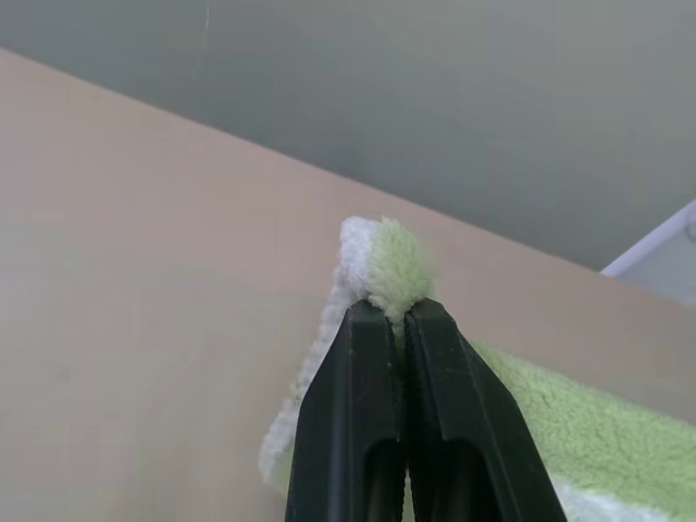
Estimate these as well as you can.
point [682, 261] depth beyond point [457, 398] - 790 mm.
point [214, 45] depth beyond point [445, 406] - 618 mm.
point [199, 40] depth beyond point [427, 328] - 598 mm.
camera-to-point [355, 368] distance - 68 mm.
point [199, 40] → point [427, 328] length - 744 mm.
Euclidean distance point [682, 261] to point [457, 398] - 1029 mm.
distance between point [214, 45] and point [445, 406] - 755 mm.
